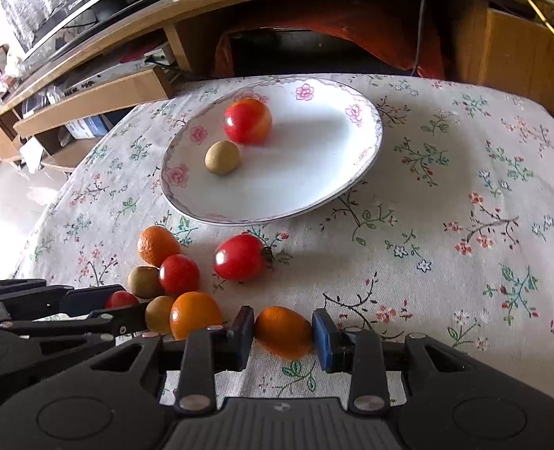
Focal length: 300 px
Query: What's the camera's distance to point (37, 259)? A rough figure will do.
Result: 10 in.
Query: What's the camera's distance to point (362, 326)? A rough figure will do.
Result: 6 in.
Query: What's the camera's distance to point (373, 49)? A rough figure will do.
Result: 13 in.
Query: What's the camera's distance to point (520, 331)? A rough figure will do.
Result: 5 in.
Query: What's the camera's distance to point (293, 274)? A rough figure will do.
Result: 8 in.
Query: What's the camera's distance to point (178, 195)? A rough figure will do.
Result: 9 in.
